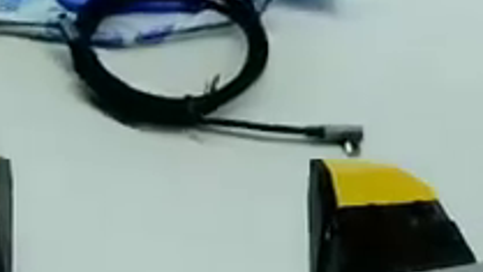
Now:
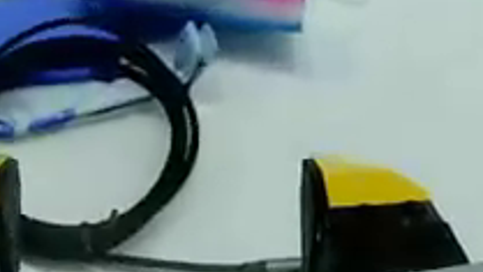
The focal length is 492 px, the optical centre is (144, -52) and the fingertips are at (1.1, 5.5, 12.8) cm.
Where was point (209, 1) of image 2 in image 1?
out of view
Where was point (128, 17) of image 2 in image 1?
out of view
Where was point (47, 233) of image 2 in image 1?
[155, 105]
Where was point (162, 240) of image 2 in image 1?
[243, 115]
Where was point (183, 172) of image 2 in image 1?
[259, 67]
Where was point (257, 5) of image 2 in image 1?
out of view
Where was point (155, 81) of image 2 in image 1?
[235, 10]
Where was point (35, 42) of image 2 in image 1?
out of view
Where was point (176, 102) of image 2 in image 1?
[252, 24]
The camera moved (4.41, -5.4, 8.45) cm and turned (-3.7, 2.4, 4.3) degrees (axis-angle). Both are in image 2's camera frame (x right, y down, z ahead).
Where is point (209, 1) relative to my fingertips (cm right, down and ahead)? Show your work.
Same point in image 1: out of view, so can't triangulate
Depth by eye ≈ 27.2 cm
Right of the camera = (x - centre x) · depth / focal length = (209 - 144) · 27.2 / 492 = 3.6 cm
Down from the camera = (y - centre y) · depth / focal length = (1 - (-52)) · 27.2 / 492 = 2.9 cm
Offset = (right, down, depth) - fingertips = (3.6, 2.9, 27.2) - (1.1, 5.5, 12.8) = (2.5, -2.6, 14.4) cm
If I closed now, would that point be between the fingertips? no
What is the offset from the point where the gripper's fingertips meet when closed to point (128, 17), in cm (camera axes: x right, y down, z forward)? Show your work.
Same point in image 1: out of view, so can't triangulate
Depth by eye ≈ 29.0 cm
Right of the camera = (x - centre x) · depth / focal length = (128 - 144) · 29.0 / 492 = -0.9 cm
Down from the camera = (y - centre y) · depth / focal length = (17 - (-52)) · 29.0 / 492 = 4.1 cm
Offset = (right, down, depth) - fingertips = (-0.9, 4.1, 29.0) - (1.1, 5.5, 12.8) = (-2.0, -1.4, 16.2) cm
If I closed now, would that point be between the fingertips? no
